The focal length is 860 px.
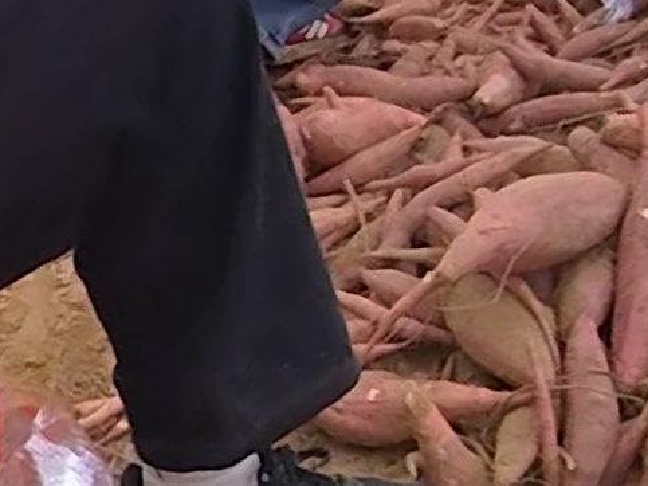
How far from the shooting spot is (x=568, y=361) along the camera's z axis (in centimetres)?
68.8

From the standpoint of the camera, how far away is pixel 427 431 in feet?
2.167

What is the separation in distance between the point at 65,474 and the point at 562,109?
2.939ft

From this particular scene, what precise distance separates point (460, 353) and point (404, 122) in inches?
15.86

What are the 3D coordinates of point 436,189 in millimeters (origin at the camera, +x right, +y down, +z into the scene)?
(120, -56, 918)

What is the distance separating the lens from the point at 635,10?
4.212ft

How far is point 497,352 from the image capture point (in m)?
0.717

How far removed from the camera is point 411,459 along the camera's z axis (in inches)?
28.13

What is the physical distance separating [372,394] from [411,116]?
49.9cm

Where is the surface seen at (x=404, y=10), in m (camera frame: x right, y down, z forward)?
(0.138, -0.399, 1.475)

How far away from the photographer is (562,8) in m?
1.382

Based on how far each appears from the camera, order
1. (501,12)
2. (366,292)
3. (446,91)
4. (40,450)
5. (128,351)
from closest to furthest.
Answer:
(40,450)
(128,351)
(366,292)
(446,91)
(501,12)

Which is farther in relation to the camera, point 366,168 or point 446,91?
point 446,91

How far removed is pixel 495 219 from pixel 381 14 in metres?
0.850

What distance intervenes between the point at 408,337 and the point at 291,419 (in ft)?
1.023

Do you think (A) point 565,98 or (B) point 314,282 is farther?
(A) point 565,98

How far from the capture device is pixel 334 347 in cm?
54.7

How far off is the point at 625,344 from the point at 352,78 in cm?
64.4

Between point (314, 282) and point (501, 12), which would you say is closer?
point (314, 282)

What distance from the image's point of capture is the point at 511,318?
0.732 meters

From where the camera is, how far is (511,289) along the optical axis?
74.6 centimetres

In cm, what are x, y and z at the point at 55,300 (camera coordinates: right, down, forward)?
(-27.0, 5.7, 85.4)

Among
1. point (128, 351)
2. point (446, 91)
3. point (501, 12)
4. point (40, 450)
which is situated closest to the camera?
point (40, 450)
